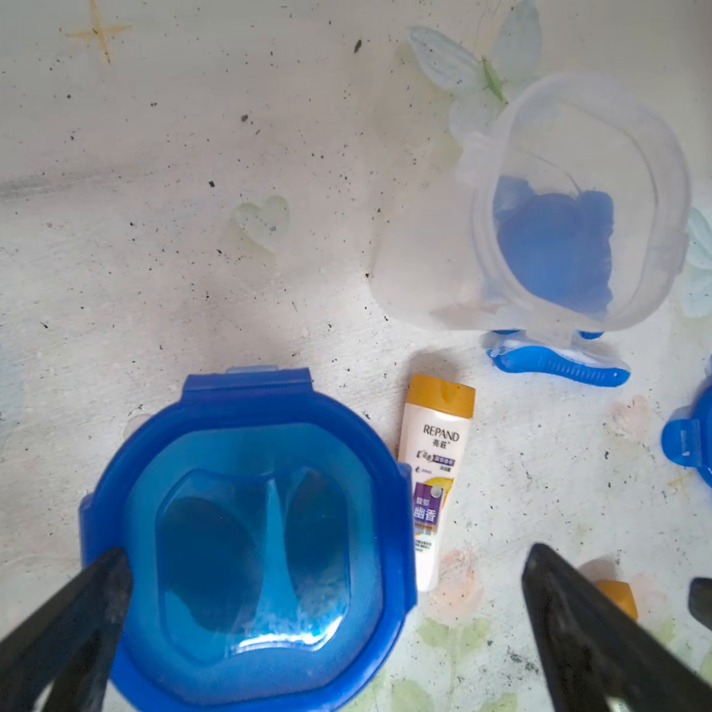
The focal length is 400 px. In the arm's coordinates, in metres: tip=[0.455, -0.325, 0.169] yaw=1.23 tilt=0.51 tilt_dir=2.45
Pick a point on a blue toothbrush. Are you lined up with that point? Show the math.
Blue toothbrush: pixel (558, 366)
Spot straight below the gripper: (285, 432)
Offset right in the picture ≈ 0.191 m
Offset up in the picture ≈ 0.036 m
Picture right, in the arm's axes = (cos(yaw), sin(yaw)) = (cos(1.23), sin(1.23)) = (0.334, 0.942)
Picture up, in the arm's axes = (-sin(yaw), cos(yaw)) = (-0.942, 0.334)
Move = offset right · picture right + offset up · picture up = 0.191 · (0.334, 0.942) + 0.036 · (-0.942, 0.334) = (0.030, 0.192) m
Target = tip + move = (0.455, -0.325) + (0.030, 0.192) = (0.485, -0.133) m
Distance to move = √(0.030² + 0.192²) = 0.194 m
Lined up (within 0.02 m)? 0.194 ≥ 0.02, so no
